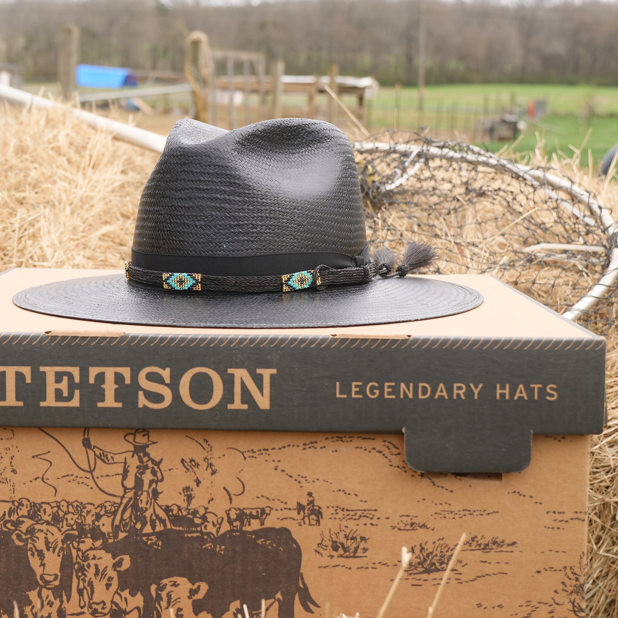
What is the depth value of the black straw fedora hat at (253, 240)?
The camera is 81.4 centimetres from the black straw fedora hat at (253, 240).
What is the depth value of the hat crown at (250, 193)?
The camera is 81.7 centimetres from the hat crown at (250, 193).
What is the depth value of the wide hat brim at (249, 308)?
The camera is 78.6 centimetres from the wide hat brim at (249, 308).
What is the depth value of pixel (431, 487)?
The camera is 74.1 centimetres from pixel (431, 487).
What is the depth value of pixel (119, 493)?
The camera is 73.7 centimetres from pixel (119, 493).
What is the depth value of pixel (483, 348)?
The camera is 71.9 centimetres from pixel (483, 348).
